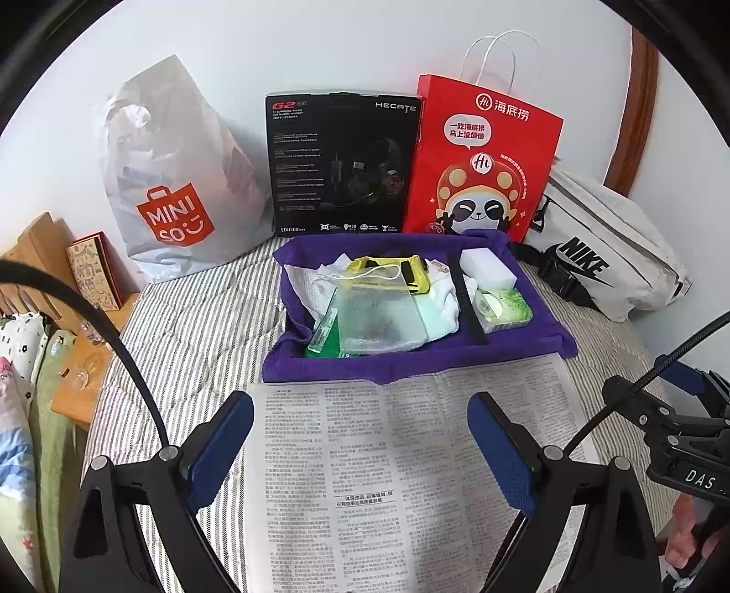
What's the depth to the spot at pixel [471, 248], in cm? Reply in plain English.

Looks like 40.9 cm.

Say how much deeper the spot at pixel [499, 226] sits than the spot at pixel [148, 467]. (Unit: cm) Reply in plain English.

Approximately 36.5 cm.

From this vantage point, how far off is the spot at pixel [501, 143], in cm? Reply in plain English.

31.6 cm from the camera.

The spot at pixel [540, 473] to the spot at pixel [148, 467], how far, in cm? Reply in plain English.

Somewhere around 11.7 cm.

